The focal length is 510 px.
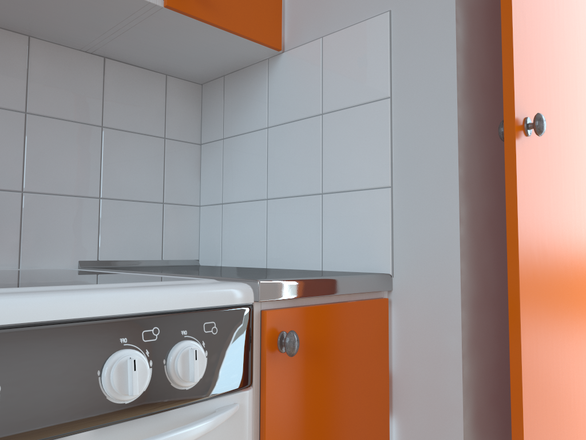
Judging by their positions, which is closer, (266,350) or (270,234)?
(266,350)

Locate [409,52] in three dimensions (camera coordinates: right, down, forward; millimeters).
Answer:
(267, -328, 1028)

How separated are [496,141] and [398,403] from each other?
573mm

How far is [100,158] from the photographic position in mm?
1311

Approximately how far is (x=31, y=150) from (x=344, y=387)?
0.88 m

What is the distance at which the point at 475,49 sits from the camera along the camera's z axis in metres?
1.01

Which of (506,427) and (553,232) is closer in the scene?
(553,232)

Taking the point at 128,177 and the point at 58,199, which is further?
the point at 128,177

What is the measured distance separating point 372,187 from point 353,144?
0.11 meters

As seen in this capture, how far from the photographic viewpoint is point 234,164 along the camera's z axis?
1408 mm

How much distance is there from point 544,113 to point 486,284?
34cm

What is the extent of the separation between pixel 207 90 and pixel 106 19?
442 millimetres

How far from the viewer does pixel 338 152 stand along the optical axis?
1141mm

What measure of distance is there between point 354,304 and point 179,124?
82 cm

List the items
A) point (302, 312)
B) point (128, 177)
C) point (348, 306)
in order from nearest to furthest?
point (302, 312) → point (348, 306) → point (128, 177)

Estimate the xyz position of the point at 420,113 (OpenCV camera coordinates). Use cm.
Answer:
(28, -20, 100)

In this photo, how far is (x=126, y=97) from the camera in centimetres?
137

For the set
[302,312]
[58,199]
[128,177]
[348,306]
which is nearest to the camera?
[302,312]

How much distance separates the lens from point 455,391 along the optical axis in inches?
36.2

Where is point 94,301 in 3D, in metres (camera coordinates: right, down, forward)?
(-0.22, 0.10, 0.60)

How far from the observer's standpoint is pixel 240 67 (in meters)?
1.41

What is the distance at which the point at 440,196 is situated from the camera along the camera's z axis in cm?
96

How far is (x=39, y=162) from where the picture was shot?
1.20 m
